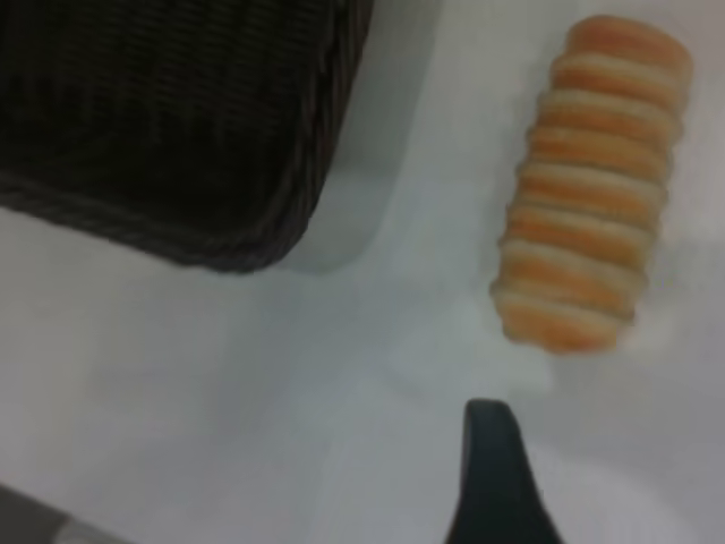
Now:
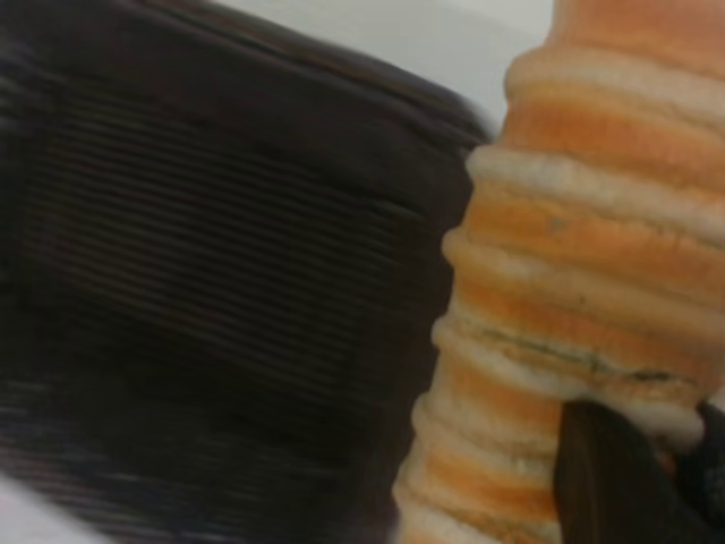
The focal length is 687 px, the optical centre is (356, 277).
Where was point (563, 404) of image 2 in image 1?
moved
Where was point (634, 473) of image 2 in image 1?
on the gripper
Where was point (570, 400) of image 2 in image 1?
moved
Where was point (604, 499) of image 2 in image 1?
on the gripper
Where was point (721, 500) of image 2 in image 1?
on the gripper
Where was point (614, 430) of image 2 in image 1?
on the gripper
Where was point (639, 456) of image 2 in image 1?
on the gripper
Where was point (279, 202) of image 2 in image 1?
out of view
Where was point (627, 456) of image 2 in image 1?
on the gripper
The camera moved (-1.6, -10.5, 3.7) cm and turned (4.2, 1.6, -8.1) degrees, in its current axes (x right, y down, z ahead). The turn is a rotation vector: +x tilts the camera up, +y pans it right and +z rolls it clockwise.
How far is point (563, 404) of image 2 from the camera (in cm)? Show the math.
In image 1: it moved, so can't triangulate
Depth by eye: about 12.1 cm
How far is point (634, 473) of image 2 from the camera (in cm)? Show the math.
In image 1: it moves with the camera, so can't triangulate
Depth by eye: about 9.8 cm
